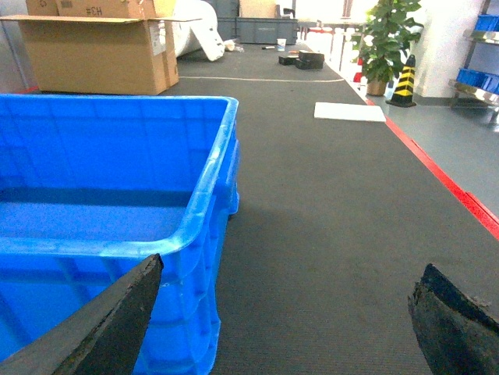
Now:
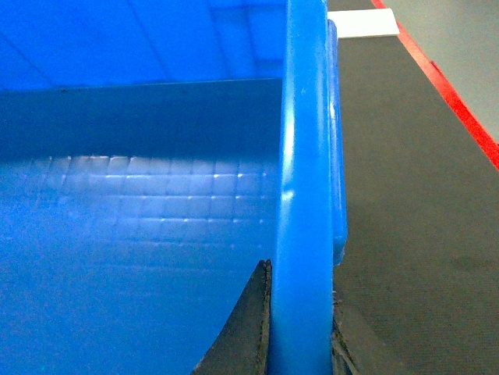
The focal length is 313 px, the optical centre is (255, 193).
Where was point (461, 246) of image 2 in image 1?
[436, 255]
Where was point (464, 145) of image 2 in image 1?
[439, 191]
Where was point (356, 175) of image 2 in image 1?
[348, 202]
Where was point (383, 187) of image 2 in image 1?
[370, 212]
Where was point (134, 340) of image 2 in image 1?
hidden
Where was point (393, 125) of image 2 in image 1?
[380, 174]
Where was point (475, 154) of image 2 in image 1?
[448, 198]
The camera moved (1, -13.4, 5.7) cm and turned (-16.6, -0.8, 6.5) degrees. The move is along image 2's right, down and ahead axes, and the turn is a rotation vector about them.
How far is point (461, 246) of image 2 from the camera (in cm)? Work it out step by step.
Same point in image 1: (436, 255)
Lens distortion: small
Without the rotation = (436, 255) rotated by (16.6, 0.8, -6.5) degrees = (442, 143)
Shift in y = 143 - 246 = -103 px
Pixels from centre = 143 - 193 = -50 px
Depth = (focal length · move down - pixels from centre · move ahead) / shift = (313 · (-13.4) - (-50) · 5.7) / (-103) = (-4194.2 - (-285)) / (-103) = -3909.2 / (-103) = 38.0 cm
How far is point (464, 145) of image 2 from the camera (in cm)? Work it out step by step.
Same point in image 1: (439, 191)
Lens distortion: small
Without the rotation = (439, 191) rotated by (16.6, 0.8, -6.5) degrees = (449, 74)
Shift in y = 74 - 145 = -71 px
Pixels from centre = 74 - 193 = -119 px
Depth = (focal length · move down - pixels from centre · move ahead) / shift = (313 · (-13.4) - (-119) · 5.7) / (-71) = (-4194.2 - (-678.3)) / (-71) = -3515.9 / (-71) = 49.5 cm
